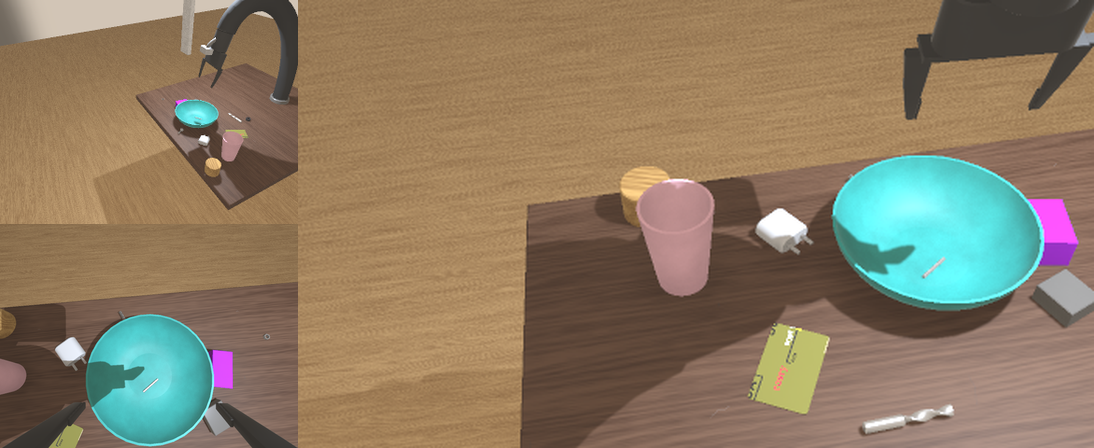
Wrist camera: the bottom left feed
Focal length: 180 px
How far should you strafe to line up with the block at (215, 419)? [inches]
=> 4.1 inches to the right, more or less.
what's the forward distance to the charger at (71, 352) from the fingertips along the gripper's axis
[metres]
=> 0.189 metres forward.
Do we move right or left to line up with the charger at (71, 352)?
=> Left, as far as I can tell.
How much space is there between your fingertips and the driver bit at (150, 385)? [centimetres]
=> 19.7 centimetres in a straight line.
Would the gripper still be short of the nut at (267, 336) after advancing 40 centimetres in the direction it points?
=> no
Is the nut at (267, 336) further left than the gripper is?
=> no
